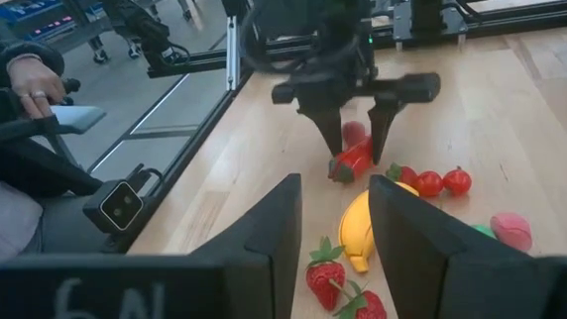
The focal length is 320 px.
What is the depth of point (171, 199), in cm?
41.9
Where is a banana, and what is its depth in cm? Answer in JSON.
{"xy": [354, 231], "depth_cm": 28.4}
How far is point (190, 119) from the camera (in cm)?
237.1
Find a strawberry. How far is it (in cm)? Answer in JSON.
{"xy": [325, 270], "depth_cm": 25.9}
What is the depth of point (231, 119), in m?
0.551
